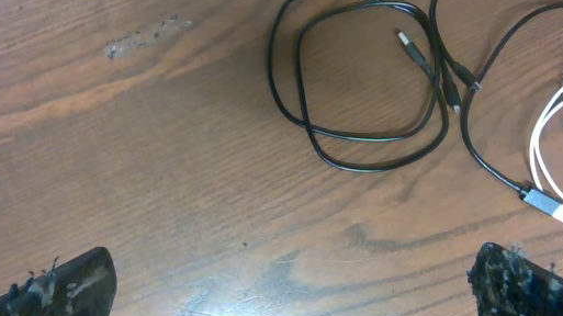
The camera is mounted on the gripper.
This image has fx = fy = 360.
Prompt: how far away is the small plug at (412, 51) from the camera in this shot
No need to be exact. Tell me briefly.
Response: Roughly 32 cm.

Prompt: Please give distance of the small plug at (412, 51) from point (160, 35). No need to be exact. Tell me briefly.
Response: Best guess: 23 cm.

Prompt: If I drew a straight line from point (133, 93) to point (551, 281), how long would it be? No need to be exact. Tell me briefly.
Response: 32 cm

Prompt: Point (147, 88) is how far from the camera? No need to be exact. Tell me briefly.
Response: 32 cm, roughly.

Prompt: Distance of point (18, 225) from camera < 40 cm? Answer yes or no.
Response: yes

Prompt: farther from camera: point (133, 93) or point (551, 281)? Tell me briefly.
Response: Point (133, 93), I'd say.

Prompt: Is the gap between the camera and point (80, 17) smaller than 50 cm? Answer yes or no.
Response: yes

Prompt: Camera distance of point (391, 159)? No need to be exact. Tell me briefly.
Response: It's roughly 31 cm from the lens.

